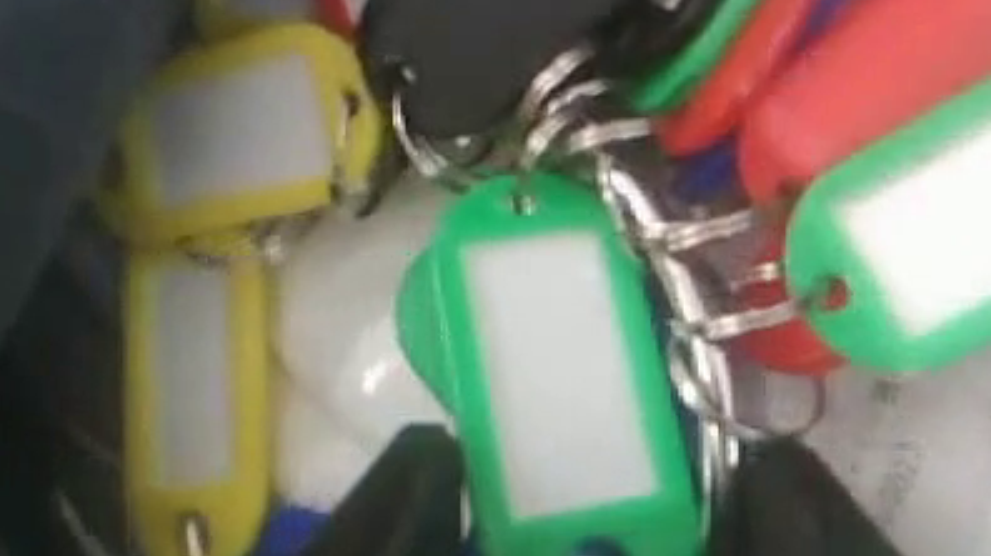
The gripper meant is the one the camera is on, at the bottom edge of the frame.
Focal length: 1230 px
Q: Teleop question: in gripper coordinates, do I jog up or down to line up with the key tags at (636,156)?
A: Up
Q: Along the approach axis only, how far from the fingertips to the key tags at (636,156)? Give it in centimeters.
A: About 2.5 centimeters
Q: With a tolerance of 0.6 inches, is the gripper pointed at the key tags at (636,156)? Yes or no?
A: No
